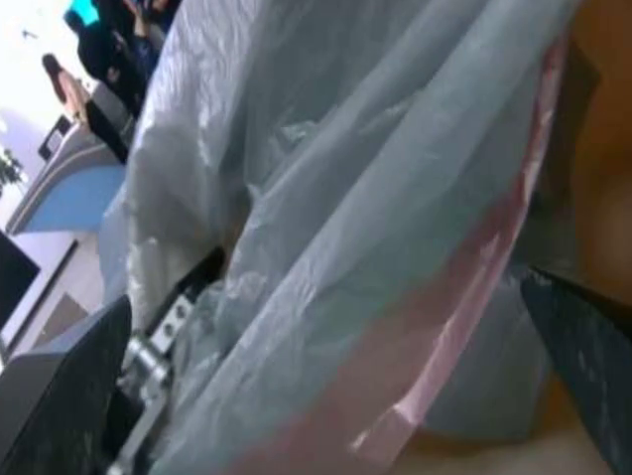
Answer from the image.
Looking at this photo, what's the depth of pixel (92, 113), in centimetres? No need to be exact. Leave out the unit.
479
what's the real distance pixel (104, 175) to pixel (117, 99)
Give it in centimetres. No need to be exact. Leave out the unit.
65
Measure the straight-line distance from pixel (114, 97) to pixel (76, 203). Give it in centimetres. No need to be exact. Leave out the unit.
97
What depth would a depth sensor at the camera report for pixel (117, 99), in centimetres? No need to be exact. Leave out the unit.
485
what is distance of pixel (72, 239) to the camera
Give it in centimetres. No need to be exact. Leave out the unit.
513
